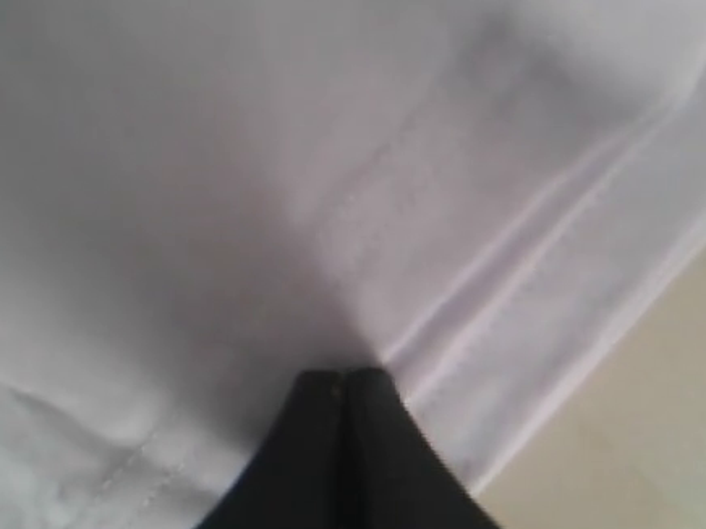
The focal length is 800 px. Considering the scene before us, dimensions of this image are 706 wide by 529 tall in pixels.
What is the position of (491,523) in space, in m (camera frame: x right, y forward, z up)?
(0.013, 0.080, -0.025)

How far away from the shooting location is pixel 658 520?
117 mm

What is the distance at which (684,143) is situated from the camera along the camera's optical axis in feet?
0.335

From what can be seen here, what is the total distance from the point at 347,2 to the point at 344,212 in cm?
2.9

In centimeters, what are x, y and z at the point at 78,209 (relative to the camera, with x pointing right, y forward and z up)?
(-4.0, 11.7, 0.8)

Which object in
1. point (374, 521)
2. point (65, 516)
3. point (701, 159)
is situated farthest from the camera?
point (65, 516)

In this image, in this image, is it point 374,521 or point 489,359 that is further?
point 489,359

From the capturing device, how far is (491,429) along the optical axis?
11.5 cm

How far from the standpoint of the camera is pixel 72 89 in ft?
0.368

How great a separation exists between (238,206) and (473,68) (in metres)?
0.038

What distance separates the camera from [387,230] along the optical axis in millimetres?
111

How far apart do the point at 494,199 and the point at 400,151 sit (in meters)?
0.014

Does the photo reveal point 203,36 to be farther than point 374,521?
Yes

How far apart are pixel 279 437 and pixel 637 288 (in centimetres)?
5.1

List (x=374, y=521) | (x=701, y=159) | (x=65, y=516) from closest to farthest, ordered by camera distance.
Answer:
(x=374, y=521), (x=701, y=159), (x=65, y=516)

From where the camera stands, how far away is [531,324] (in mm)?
111

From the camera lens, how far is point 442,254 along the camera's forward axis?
0.365 ft

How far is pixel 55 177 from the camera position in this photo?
11.6 cm

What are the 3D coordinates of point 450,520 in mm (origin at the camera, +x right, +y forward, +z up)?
(10, 80, -25)

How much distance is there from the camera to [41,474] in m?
0.127

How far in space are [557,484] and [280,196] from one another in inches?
2.27

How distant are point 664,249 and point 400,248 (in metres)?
0.034

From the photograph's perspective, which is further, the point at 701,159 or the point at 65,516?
the point at 65,516
